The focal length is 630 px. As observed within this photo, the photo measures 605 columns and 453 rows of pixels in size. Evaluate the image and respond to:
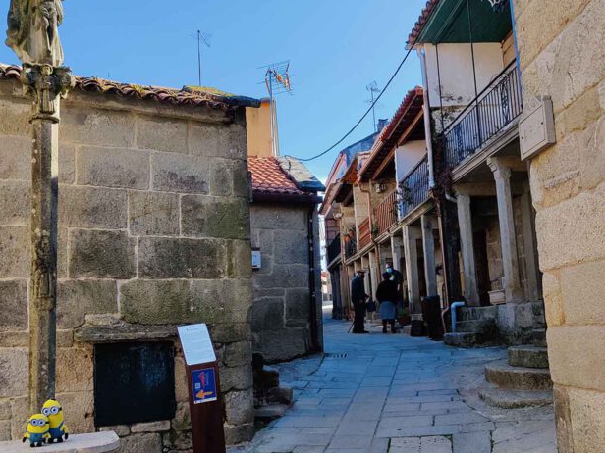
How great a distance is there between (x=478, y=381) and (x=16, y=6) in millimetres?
5507

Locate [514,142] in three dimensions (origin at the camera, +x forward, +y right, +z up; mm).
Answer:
(10782, 3632, 1441)

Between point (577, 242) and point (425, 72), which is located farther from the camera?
point (425, 72)

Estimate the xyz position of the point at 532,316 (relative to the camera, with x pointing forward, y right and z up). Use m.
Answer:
(9.88, 3.61, -1.41)

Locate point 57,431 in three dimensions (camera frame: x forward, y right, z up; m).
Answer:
(3.41, -1.30, -1.09)

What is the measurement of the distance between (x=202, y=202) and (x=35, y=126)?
213cm

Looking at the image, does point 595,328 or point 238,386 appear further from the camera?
point 238,386

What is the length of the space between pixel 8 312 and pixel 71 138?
144cm

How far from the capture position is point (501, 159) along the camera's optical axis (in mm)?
11387

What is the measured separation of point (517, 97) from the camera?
1079cm

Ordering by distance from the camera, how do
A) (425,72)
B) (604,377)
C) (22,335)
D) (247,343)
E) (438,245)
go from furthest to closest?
(438,245), (425,72), (247,343), (22,335), (604,377)

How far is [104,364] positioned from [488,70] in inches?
452

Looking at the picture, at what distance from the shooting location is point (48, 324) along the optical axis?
3490 millimetres

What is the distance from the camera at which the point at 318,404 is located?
6579mm

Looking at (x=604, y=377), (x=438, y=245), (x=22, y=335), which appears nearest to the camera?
(x=604, y=377)

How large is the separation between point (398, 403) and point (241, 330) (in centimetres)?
185

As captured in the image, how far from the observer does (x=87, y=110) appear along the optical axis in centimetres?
528

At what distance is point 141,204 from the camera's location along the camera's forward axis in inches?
212

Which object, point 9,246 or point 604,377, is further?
point 9,246

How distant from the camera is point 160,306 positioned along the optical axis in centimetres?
538

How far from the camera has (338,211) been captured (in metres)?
34.0

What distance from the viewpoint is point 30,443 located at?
11.0 feet

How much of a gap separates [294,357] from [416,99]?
8084 mm
